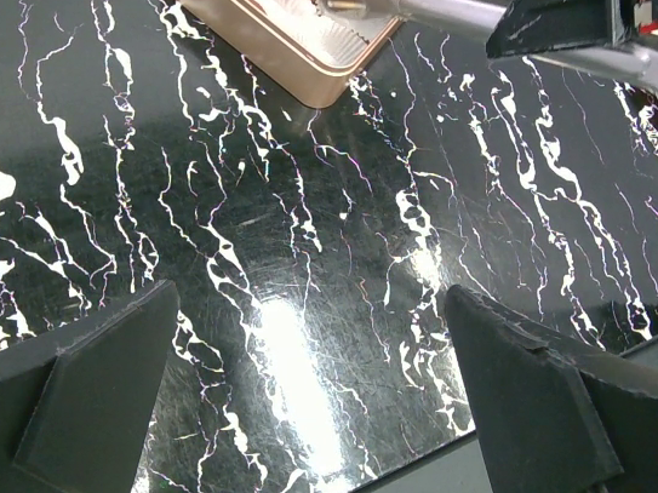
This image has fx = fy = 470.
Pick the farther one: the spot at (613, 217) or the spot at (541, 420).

the spot at (613, 217)

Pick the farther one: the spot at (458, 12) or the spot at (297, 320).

the spot at (297, 320)

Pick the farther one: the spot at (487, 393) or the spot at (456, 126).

the spot at (456, 126)

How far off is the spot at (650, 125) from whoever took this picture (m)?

0.505 m

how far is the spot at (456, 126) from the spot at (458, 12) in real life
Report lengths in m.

0.161 m

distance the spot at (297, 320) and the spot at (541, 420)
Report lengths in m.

0.274 m

